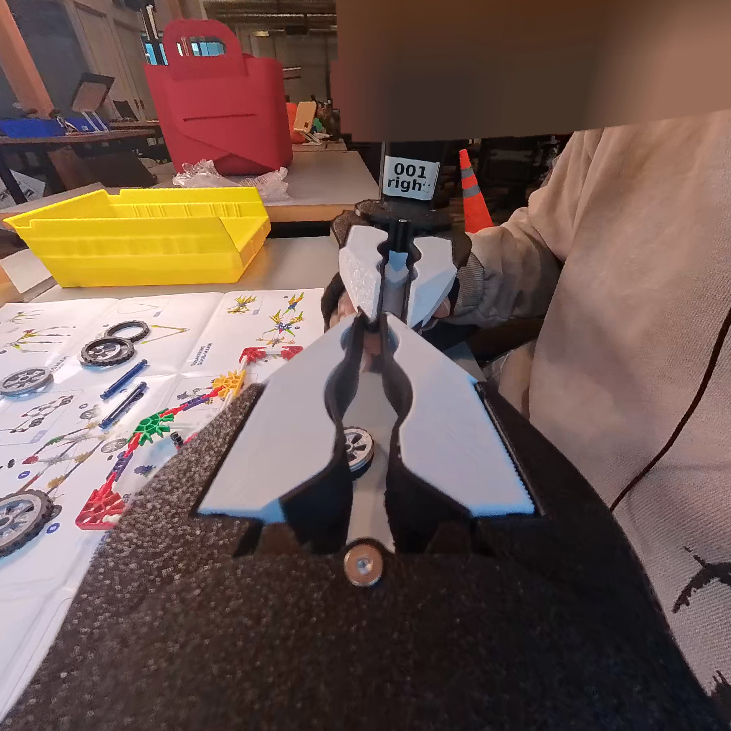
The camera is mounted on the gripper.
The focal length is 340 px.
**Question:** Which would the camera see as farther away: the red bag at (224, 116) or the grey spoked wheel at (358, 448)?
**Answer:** The red bag.

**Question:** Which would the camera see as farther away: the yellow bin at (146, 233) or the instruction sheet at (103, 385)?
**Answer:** The yellow bin.

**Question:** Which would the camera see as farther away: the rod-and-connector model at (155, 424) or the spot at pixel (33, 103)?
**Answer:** The spot at pixel (33, 103).

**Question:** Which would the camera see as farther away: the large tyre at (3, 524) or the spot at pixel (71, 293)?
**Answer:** The spot at pixel (71, 293).

